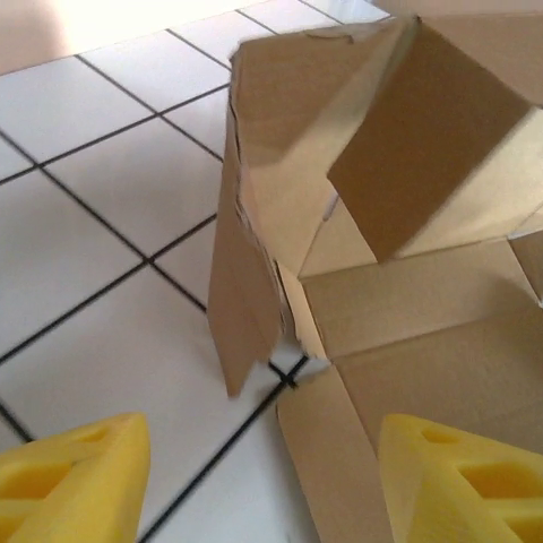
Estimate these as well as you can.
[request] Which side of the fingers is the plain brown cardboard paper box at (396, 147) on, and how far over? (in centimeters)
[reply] Right: 4.1 cm.
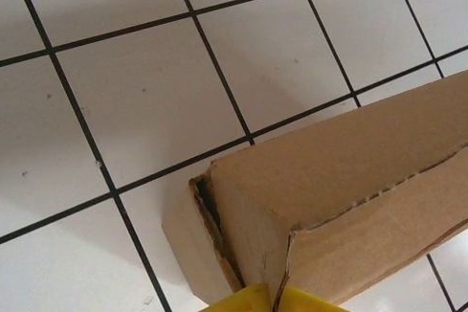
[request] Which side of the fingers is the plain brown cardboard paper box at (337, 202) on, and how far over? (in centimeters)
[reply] Right: 1.4 cm.
